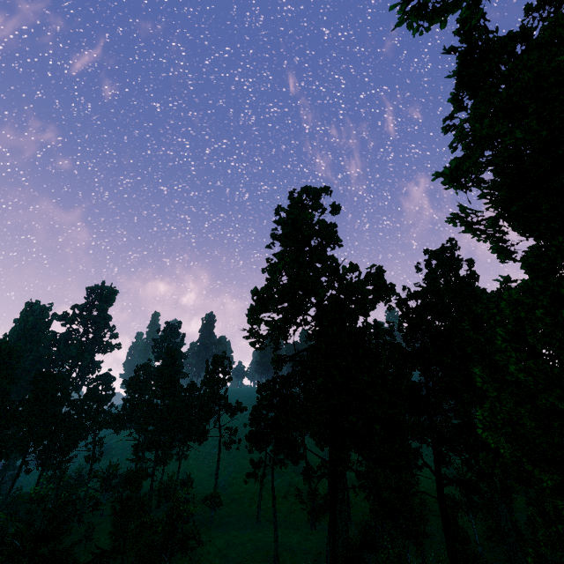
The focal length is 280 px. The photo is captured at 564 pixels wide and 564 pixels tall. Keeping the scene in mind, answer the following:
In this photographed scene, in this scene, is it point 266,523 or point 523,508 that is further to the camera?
point 523,508

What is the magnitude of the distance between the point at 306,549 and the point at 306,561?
268 cm

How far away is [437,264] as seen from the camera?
4275 centimetres

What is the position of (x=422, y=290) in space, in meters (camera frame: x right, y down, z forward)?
(13.81, 0.82, 27.70)

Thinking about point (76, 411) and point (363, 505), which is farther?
point (76, 411)

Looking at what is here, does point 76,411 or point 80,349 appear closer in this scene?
point 76,411

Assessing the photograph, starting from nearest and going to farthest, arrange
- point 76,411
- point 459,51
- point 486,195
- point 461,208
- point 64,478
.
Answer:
1. point 486,195
2. point 461,208
3. point 459,51
4. point 64,478
5. point 76,411

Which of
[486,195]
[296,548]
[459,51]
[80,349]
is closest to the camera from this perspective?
[486,195]

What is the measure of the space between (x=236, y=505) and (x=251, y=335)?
45.7m

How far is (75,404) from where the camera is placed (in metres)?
64.7

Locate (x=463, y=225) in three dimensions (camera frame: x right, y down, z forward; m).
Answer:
(7.39, -2.31, 11.45)

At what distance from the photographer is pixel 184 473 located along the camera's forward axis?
74.1 m

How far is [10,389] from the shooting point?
216ft

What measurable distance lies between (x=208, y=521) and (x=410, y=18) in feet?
227

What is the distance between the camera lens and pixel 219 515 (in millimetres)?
53594

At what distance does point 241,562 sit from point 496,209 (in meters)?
50.3

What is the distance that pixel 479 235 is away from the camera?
11.7 m

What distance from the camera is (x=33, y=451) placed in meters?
57.4

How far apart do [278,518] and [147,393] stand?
37.1 m

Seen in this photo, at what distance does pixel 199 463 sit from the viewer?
7900 cm

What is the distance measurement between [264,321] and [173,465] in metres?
71.4

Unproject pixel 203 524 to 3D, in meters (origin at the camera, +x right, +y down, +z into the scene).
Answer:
(-13.95, 42.94, 49.88)

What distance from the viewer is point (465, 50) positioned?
16.7 m
